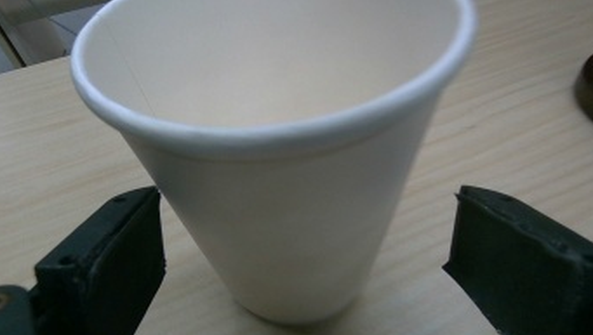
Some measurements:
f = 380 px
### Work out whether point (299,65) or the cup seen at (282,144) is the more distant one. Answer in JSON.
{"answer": "point (299,65)"}

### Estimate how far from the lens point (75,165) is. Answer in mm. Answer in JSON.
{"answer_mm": 218}

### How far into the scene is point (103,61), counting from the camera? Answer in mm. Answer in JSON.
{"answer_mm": 93}

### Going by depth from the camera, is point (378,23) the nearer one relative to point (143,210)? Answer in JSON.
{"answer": false}

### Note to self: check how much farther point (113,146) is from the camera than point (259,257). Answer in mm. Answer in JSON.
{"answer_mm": 130}

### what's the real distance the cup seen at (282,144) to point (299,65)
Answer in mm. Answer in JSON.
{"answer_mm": 77}

